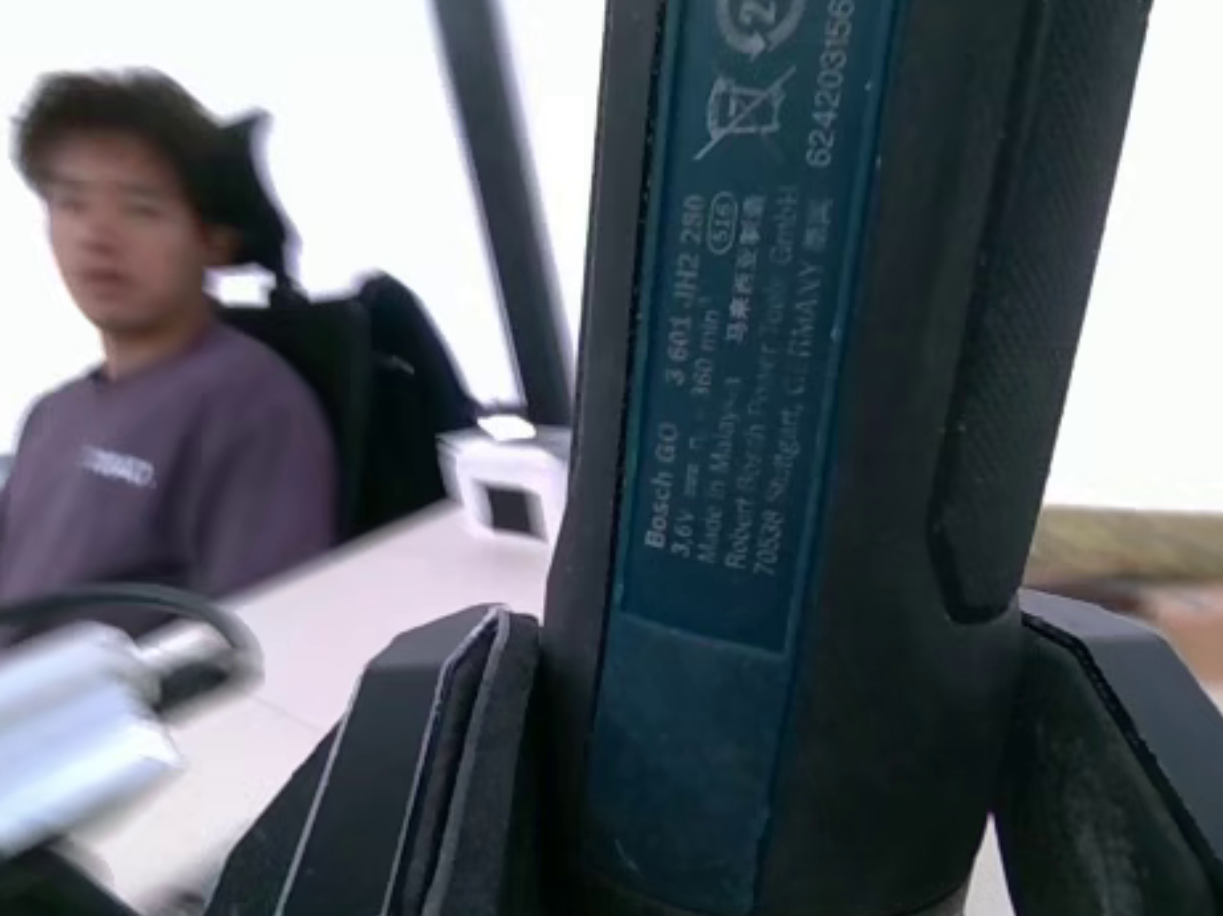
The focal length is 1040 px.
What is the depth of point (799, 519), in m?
0.067
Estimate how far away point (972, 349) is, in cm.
6.3
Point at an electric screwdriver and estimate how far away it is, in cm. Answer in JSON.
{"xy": [852, 181], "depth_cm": 6.1}
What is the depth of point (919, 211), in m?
0.061
